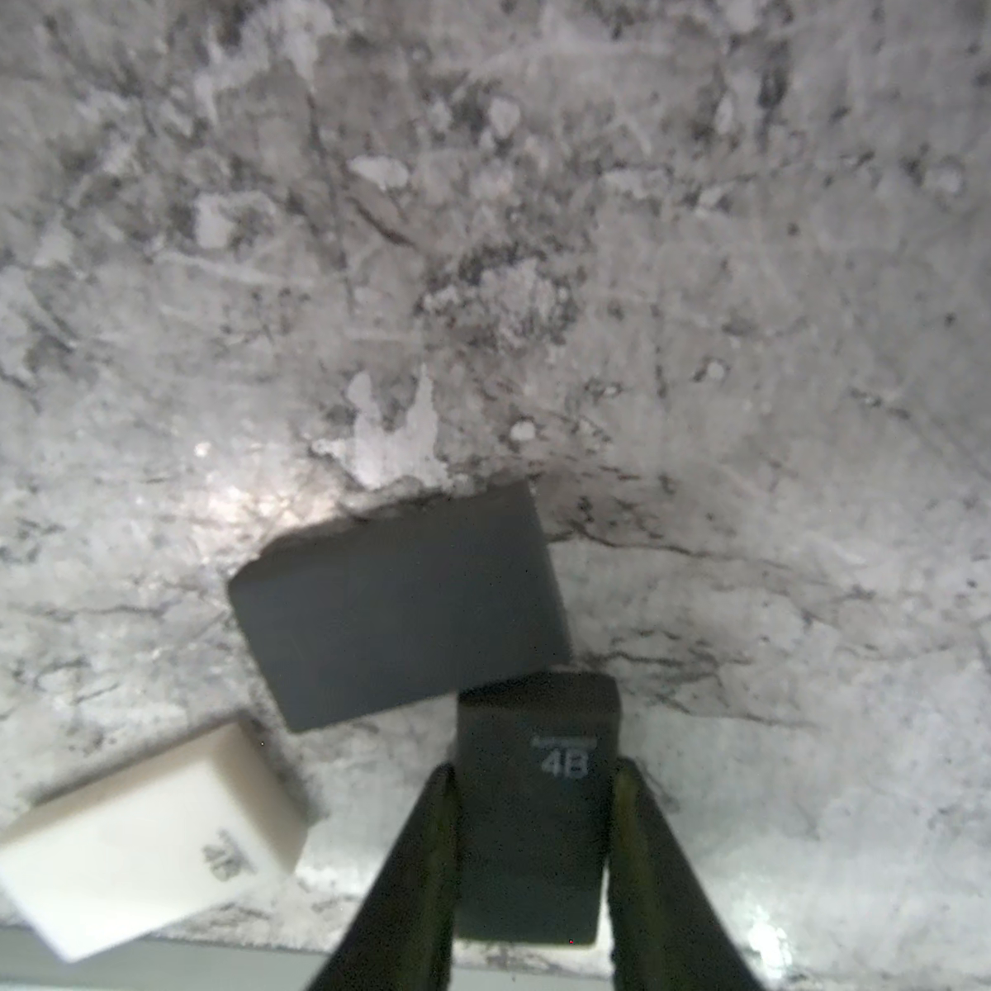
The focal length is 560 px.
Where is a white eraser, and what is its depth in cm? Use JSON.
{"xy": [144, 848], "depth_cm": 9.0}
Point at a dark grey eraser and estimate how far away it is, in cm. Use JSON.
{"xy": [386, 614], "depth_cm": 7.8}
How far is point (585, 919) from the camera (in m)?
0.090
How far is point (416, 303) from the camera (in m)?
0.076
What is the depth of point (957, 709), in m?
0.094
